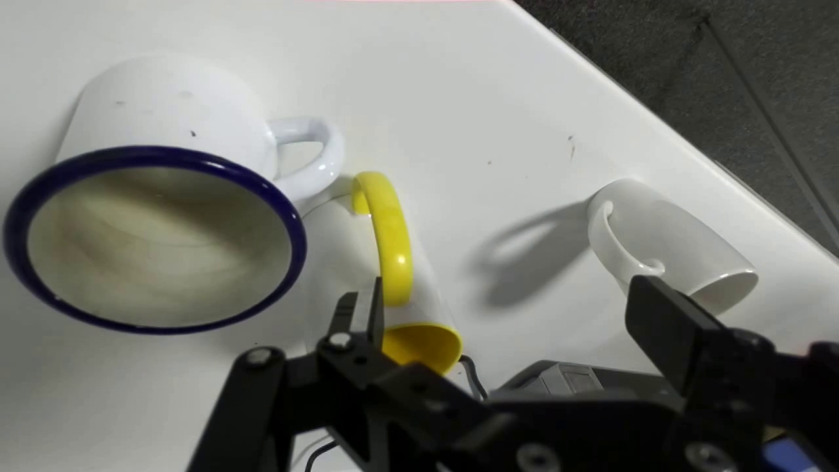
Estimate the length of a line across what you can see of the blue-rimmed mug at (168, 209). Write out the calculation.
True span ≈ 10.9 cm
Edge pixels: (113, 329), (230, 78)
Span in pixels = √((230 - 113)² + (329 - 78)²) = 277 px
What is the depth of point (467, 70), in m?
0.230
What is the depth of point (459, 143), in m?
0.262
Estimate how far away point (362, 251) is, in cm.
23.1
